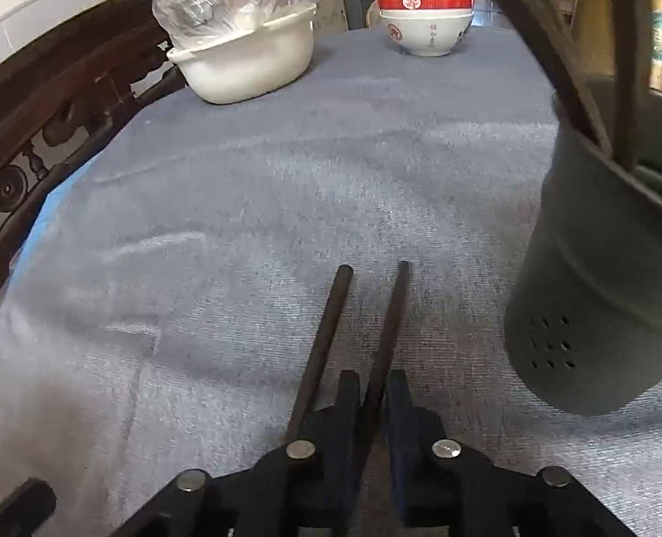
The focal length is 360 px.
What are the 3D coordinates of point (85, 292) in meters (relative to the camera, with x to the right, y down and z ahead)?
(-0.175, 0.014, 0.209)

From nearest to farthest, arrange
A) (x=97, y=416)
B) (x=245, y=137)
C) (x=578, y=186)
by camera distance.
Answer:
(x=578, y=186) < (x=97, y=416) < (x=245, y=137)

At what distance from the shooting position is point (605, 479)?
0.084 meters

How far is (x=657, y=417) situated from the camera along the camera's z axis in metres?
0.089

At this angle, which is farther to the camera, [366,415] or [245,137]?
[245,137]

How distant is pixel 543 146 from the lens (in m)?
0.211

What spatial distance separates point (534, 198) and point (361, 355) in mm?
136

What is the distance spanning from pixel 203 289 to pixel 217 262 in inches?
0.74

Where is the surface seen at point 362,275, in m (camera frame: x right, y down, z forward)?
(0.015, 0.003, 0.169)

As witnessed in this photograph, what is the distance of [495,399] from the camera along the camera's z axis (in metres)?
0.118

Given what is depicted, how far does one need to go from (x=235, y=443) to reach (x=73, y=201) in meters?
0.336

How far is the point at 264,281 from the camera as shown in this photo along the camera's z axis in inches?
7.05

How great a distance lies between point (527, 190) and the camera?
186 millimetres

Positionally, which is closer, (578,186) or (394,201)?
(578,186)

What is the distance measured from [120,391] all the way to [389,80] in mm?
345

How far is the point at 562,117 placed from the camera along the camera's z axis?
0.203ft

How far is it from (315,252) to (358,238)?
23mm

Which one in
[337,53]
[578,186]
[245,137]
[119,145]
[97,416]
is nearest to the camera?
[578,186]

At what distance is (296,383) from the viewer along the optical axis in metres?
0.140

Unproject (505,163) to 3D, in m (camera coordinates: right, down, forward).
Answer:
(0.111, -0.070, 0.205)

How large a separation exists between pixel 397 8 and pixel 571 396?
39.7cm

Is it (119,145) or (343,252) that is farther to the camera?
(119,145)

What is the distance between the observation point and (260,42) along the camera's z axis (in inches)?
11.80
